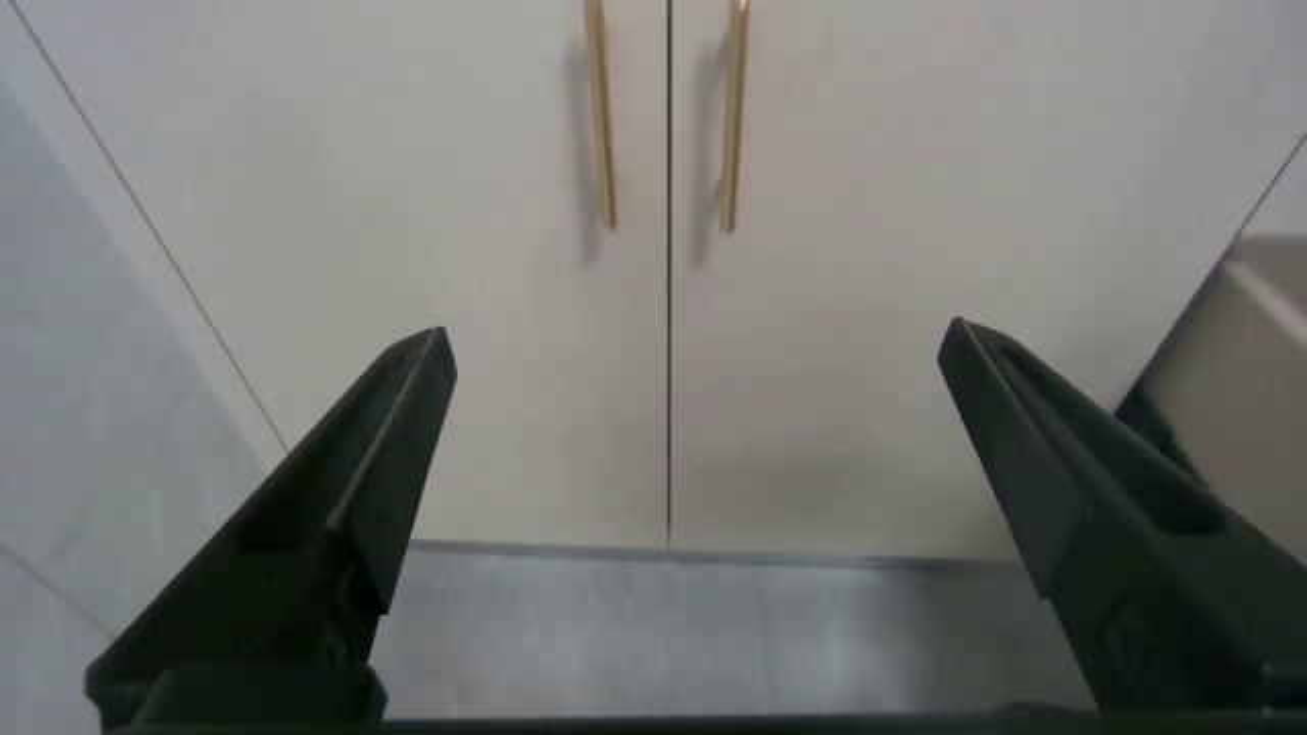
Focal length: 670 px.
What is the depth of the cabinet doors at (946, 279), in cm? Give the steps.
True span ≈ 40.0 cm
Endpoints: (672, 279), (1203, 279)
Apparent span = 1203 − 672 = 531 px
Depth = focal length × true span ÷ apparent span = 670 × 40.0 ÷ 531 = 50.5 cm
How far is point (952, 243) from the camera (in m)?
0.480
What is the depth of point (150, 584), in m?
0.546
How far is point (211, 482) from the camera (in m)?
0.610
